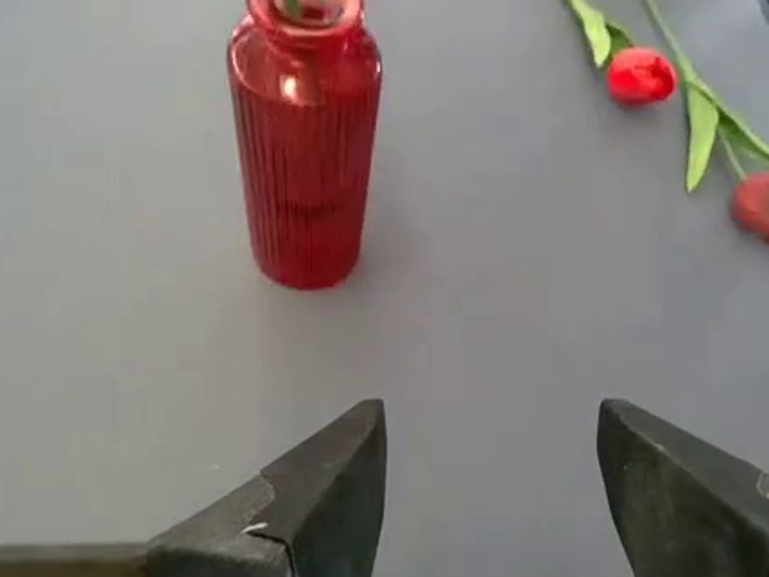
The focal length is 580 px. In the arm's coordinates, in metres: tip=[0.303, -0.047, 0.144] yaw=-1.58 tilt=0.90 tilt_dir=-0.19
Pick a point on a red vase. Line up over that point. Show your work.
Red vase: pixel (305, 153)
Going straight down, the gripper lands at: (387, 556)
Gap right in the image ≈ -0.047 m
Gap up in the image ≈ 0.114 m
Image right, in the arm's axes = (cos(yaw), sin(yaw)) = (cos(-1.58), sin(-1.58)) = (-0.009, -1.000)
Image up, in the arm's axes = (-sin(yaw), cos(yaw)) = (1.000, -0.009)
Move = gap right × image right + gap up × image up = -0.047 × (-0.009, -1.000) + 0.114 × (1.000, -0.009) = (0.114, 0.046) m
New position = tip + move = (0.303, -0.047) + (0.114, 0.046) = (0.417, -0.001) m
Distance to move = √(0.114² + 0.046²) = 0.123 m
Already lined up (within 0.02 m)? 0.123 ≥ 0.02, so no
